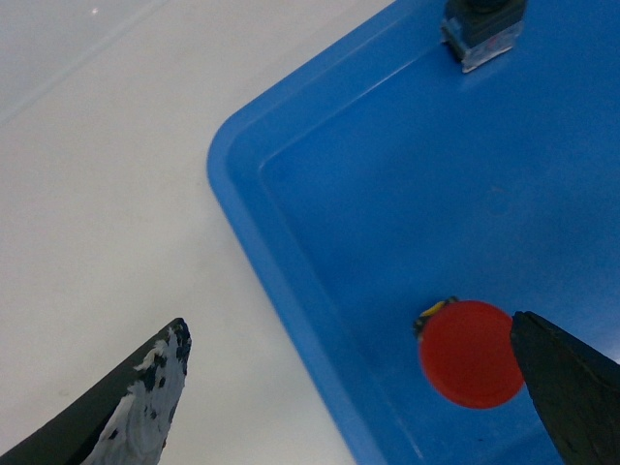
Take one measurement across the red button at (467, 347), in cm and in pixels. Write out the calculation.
Actual size ≈ 3.8 cm
Endpoints: (458, 301), (479, 408)
Size in the image = sqrt((479 - 458)^2 + (408 - 301)^2) = 109 px
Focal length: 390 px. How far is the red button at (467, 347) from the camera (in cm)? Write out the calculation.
Depth = focal length * actual size / size in the image = 390 * 3.8 / 109 = 13.6 cm
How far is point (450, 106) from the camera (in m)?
0.24
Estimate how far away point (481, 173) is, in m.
0.23
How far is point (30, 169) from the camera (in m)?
0.33
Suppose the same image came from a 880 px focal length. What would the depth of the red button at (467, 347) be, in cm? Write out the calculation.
Depth = focal length * actual size / size in the image = 880 * 3.8 / 109 = 30.7 cm
